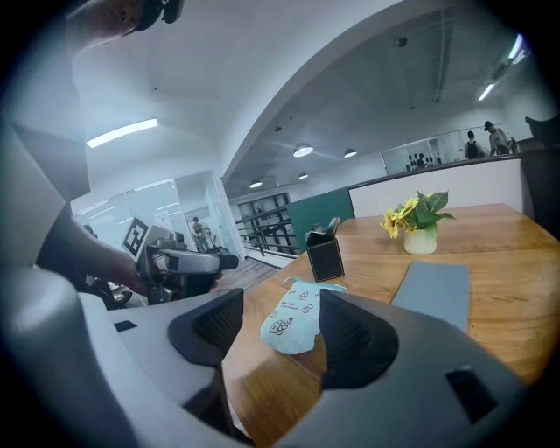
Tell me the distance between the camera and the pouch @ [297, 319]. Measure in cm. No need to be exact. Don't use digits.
twenty-one centimetres
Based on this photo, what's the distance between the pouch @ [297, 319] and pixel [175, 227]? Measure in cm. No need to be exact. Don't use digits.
three hundred centimetres
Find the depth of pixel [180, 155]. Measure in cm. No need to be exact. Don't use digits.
two hundred twenty-four centimetres
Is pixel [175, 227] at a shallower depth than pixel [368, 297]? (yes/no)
no
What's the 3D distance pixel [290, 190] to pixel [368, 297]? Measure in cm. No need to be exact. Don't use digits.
five hundred thirty-four centimetres
